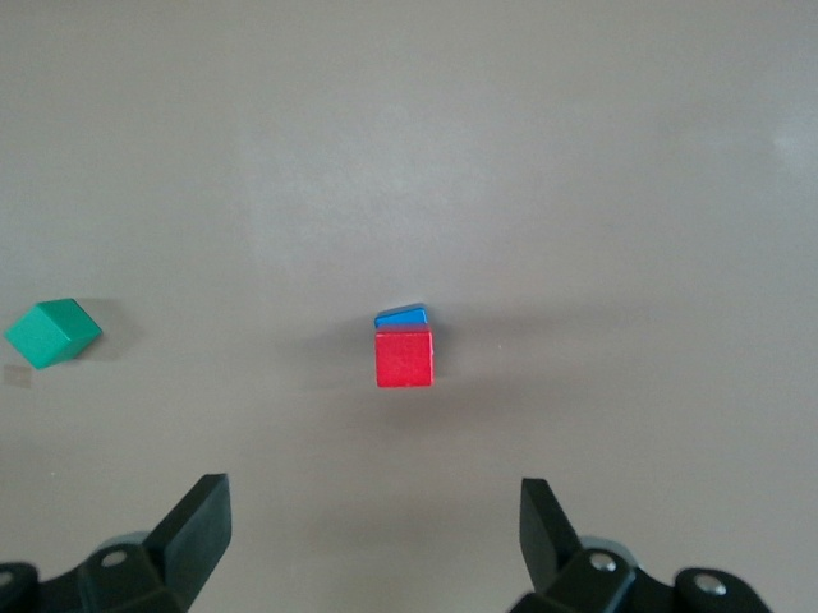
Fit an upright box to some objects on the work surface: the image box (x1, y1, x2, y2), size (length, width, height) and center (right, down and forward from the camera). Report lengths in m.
green cube: [5, 299, 102, 369]; [0.058, 0.056, 0.050]; [-0.358, 0.028, 0.507] m

